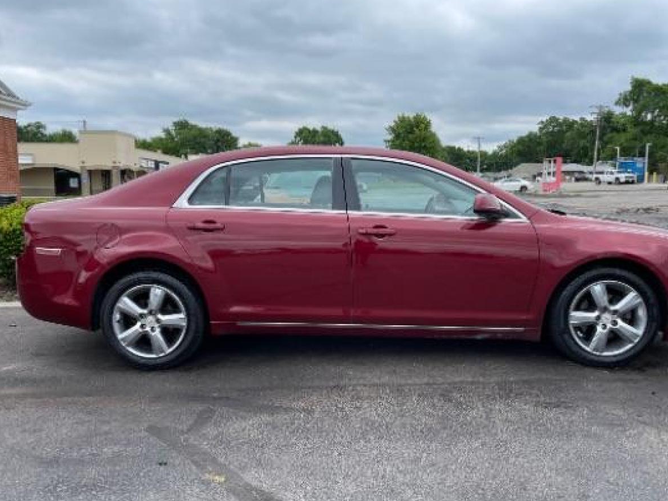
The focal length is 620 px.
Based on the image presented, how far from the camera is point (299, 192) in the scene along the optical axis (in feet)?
14.8

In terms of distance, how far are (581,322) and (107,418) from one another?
3230mm

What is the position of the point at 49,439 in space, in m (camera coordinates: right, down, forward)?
(-1.57, 1.04, 3.42)

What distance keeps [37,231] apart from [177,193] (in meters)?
1.03

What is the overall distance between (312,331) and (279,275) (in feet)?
1.64

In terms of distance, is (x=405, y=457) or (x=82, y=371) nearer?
(x=405, y=457)

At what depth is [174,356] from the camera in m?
4.46

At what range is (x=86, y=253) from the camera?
14.4ft

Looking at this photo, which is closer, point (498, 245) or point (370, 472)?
point (370, 472)

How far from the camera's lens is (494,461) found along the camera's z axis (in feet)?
10.3

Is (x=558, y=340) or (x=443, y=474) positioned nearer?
(x=443, y=474)

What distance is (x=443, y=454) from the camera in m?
3.22

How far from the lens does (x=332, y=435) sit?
136 inches

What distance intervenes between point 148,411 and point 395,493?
1706mm

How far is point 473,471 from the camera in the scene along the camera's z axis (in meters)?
3.05

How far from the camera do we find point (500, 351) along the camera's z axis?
16.1 ft

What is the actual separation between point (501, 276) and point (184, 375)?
2.33m

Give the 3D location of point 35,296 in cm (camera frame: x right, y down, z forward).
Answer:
(-215, 33, 451)

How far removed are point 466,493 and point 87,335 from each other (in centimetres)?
382

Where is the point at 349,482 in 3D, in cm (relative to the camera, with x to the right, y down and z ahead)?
(8, 111, 294)

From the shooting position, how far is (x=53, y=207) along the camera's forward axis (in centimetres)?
463
